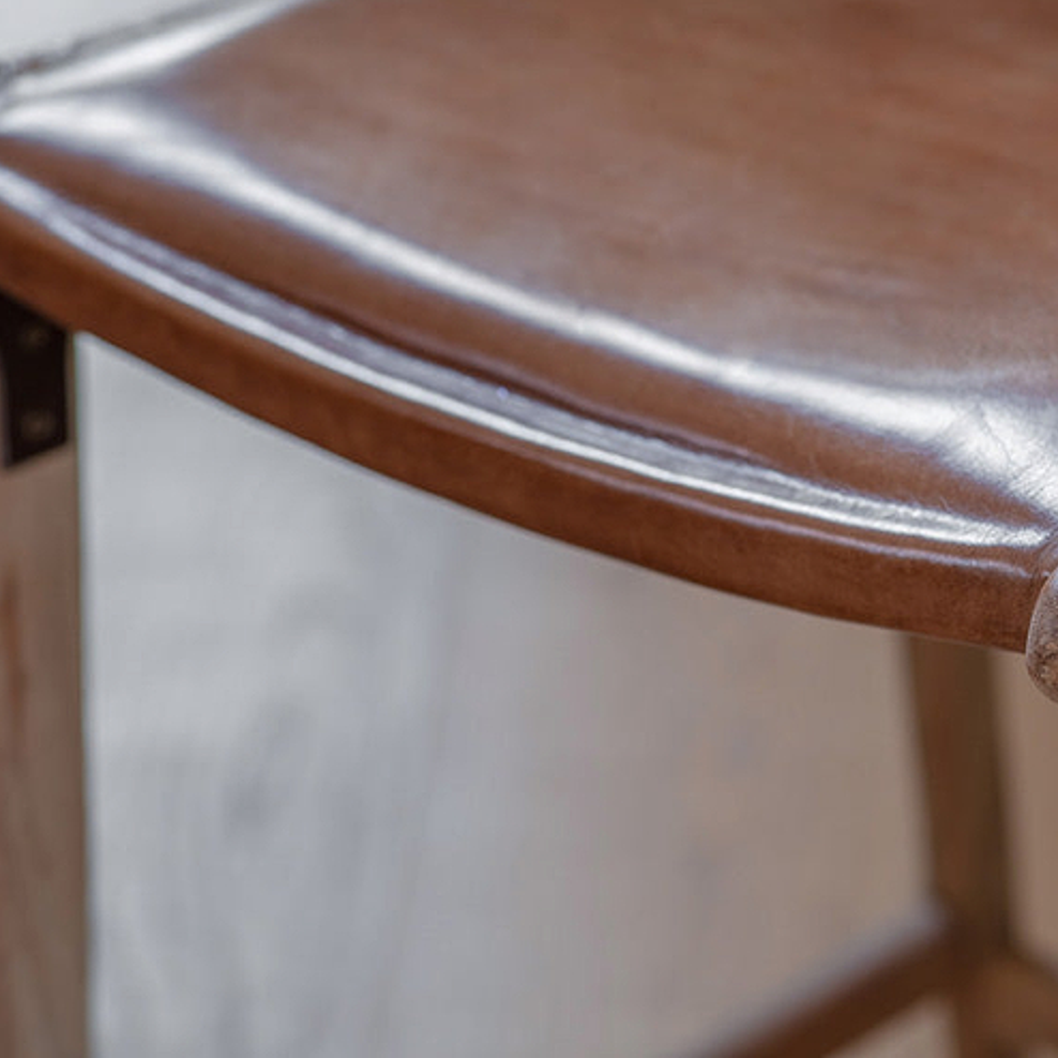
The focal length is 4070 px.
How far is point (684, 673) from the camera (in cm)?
192.8
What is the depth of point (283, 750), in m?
1.84
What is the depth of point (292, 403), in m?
1.06
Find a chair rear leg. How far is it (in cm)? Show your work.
Location: (962, 819)
Endpoints: (949, 643), (984, 1054)
Apparent size = √((984 − 949)² + (1054 − 643)²) = 412 px
Actual size ≈ 15.2 cm
Distance = focal length × actual size ÷ apparent size = 4070 × 15.2 ÷ 412 = 150.2 cm
